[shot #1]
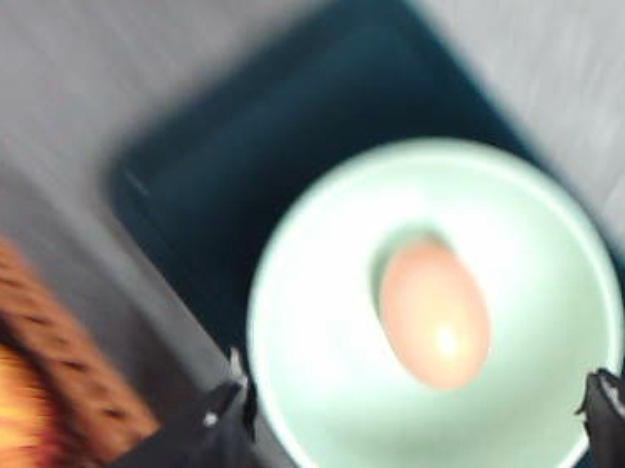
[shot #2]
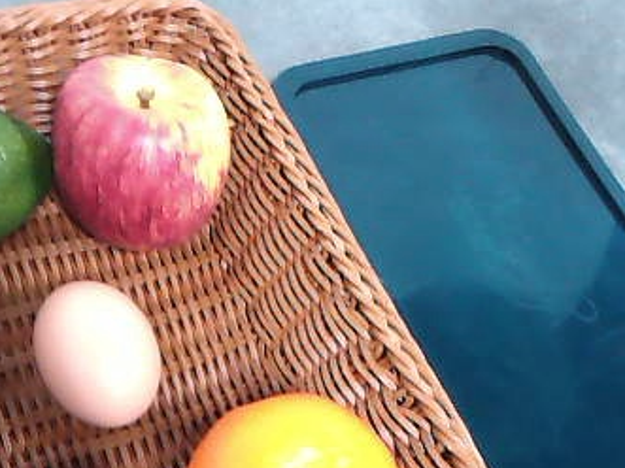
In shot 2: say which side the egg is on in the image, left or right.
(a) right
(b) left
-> b
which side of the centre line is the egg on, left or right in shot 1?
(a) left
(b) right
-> b
